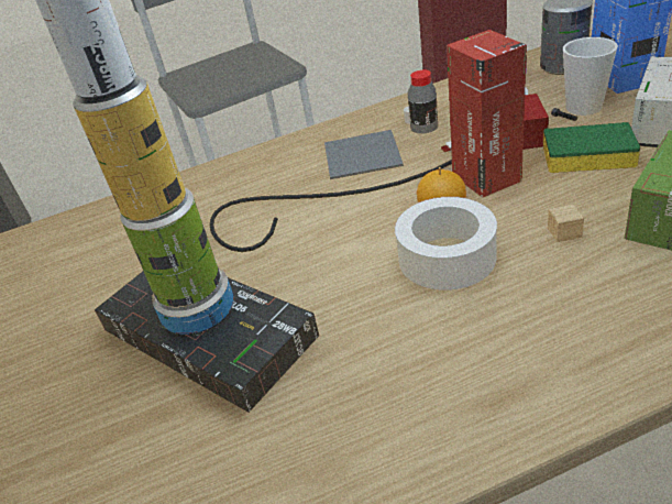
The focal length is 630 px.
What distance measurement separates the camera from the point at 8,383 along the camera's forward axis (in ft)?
2.315

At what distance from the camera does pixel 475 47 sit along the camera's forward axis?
76.0 cm

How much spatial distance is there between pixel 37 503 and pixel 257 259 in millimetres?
375

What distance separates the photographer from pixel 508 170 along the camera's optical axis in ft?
2.748

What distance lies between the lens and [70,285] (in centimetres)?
83.4

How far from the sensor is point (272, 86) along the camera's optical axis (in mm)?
2085

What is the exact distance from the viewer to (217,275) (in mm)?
665

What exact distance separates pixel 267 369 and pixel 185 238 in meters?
0.154

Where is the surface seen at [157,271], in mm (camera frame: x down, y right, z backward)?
(19, -177, -619)

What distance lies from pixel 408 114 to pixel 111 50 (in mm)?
606

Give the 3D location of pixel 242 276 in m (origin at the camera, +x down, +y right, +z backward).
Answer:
(0.031, -0.119, -0.793)

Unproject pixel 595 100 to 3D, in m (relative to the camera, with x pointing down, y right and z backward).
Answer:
(-0.222, 0.379, -0.951)

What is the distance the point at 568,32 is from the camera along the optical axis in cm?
103.3

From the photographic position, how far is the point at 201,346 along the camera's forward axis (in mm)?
655

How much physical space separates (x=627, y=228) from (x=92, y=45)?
58.7 centimetres

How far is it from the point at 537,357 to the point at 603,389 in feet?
0.212

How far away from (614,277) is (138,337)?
52.2cm

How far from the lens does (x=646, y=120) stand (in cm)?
85.6
